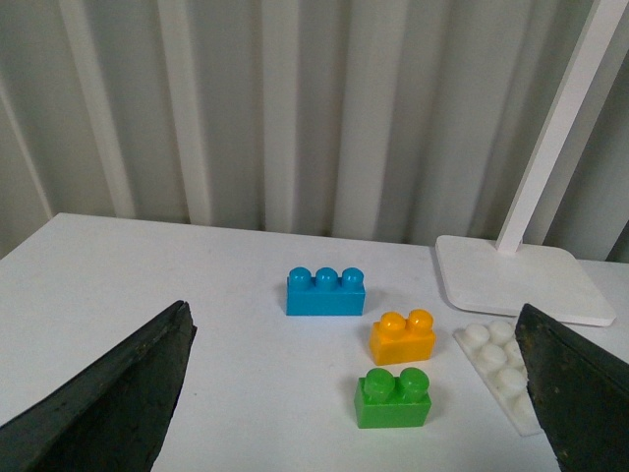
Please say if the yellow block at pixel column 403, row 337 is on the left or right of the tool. right
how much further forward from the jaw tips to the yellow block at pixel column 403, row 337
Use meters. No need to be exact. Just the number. 0.24
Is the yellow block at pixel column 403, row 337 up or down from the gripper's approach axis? down
